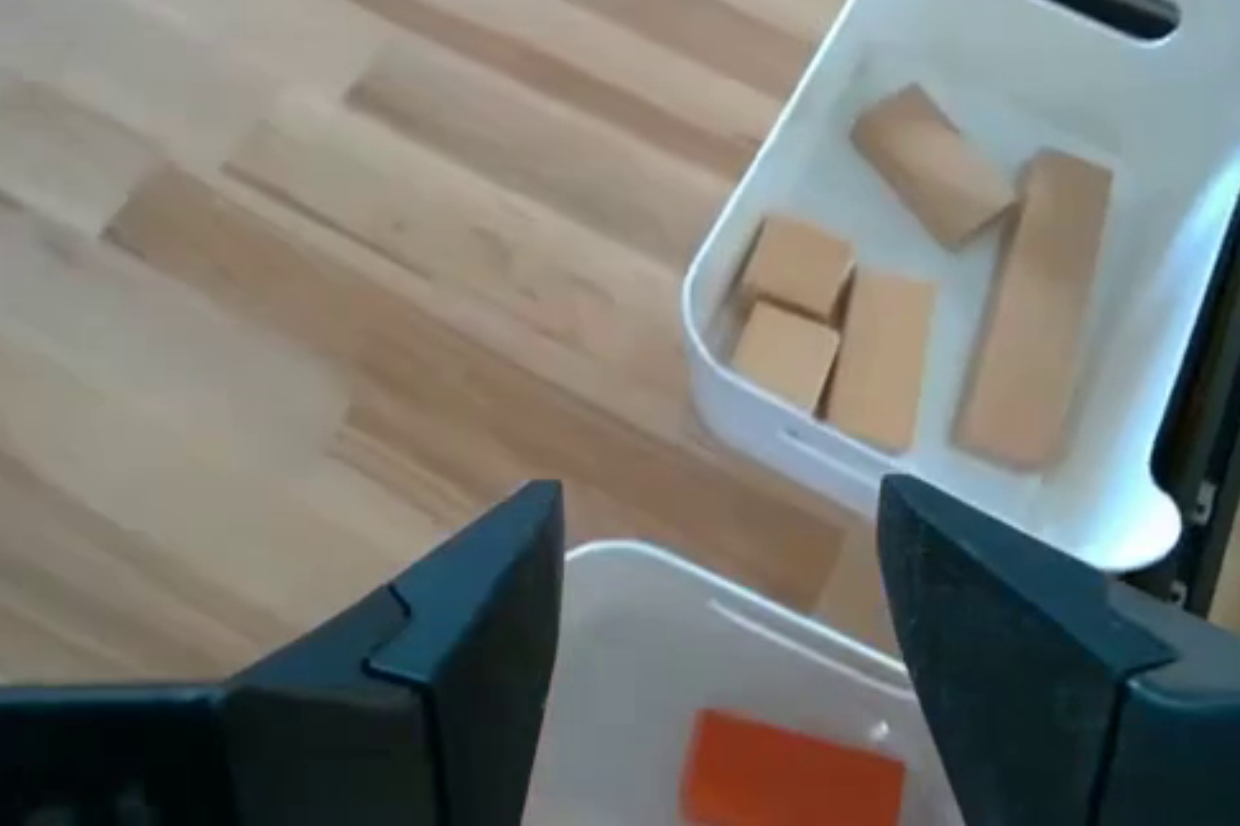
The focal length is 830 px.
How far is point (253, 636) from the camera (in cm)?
26.2
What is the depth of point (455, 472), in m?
0.28
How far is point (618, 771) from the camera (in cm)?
25.3
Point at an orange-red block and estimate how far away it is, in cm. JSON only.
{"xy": [802, 766], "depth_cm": 24.6}
